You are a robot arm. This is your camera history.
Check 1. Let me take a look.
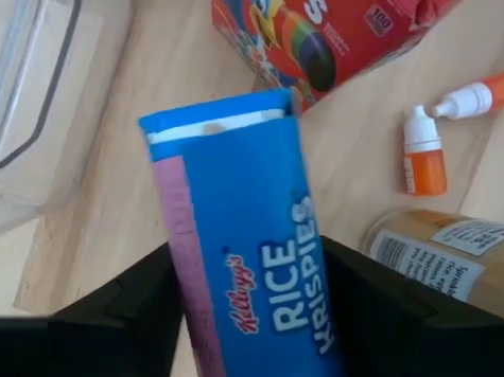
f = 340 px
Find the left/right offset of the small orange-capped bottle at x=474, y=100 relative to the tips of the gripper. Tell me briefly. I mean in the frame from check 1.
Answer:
My estimate is 127 mm right.
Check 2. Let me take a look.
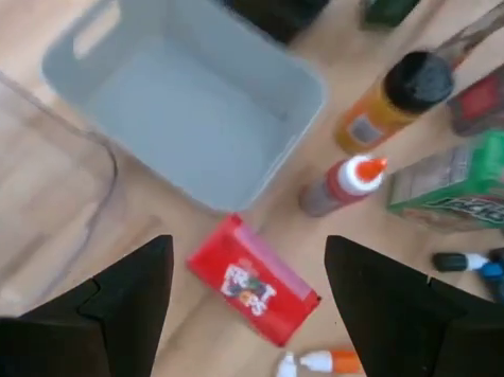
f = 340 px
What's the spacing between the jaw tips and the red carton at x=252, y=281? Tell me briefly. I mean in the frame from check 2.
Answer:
Around 87 mm to the red carton at x=252, y=281.
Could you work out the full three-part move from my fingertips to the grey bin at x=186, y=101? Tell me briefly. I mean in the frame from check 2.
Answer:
To get to the grey bin at x=186, y=101: 45 mm left, 25 mm up and 258 mm forward.
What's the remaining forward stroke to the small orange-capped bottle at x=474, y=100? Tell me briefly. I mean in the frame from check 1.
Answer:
Around 93 mm forward.
